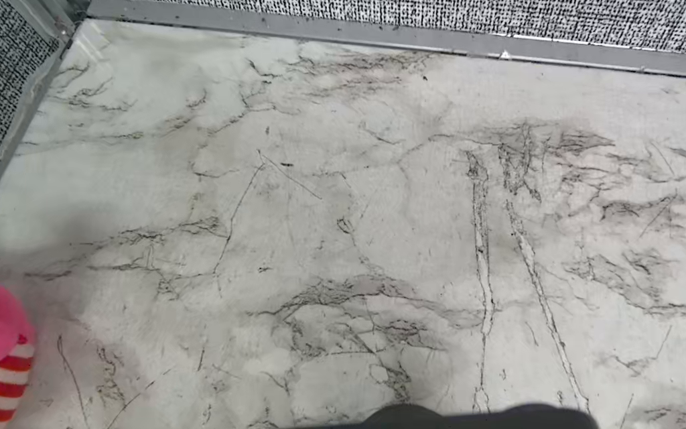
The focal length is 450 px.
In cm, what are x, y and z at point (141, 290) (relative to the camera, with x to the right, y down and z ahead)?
(-12.6, 4.6, 31.0)

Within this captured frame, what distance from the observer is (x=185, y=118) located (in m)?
0.36

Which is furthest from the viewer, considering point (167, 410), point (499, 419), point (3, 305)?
point (167, 410)

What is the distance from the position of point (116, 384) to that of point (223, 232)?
0.339 ft

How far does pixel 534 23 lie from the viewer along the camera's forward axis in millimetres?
365

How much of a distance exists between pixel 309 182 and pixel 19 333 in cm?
17.6

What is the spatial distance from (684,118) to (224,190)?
34.0 centimetres

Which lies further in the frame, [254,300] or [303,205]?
[303,205]

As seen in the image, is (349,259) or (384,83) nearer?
(349,259)

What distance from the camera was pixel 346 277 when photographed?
0.961 ft

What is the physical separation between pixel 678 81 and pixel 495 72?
142mm

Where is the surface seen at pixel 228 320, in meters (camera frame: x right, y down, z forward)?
(-0.068, 0.062, 0.293)

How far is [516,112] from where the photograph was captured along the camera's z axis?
32.3 centimetres

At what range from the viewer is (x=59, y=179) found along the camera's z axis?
0.35 metres

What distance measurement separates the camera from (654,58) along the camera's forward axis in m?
0.34

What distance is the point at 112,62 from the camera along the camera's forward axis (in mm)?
395

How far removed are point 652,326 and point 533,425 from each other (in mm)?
234

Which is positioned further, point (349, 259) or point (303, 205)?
point (303, 205)

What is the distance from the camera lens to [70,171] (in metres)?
0.36

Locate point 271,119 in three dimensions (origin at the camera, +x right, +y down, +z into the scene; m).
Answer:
(-0.050, -0.066, 0.351)

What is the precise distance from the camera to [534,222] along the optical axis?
0.29m

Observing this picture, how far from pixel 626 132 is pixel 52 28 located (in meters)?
0.50

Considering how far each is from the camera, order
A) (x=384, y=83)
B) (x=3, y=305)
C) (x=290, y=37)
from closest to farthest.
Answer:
(x=3, y=305) → (x=384, y=83) → (x=290, y=37)
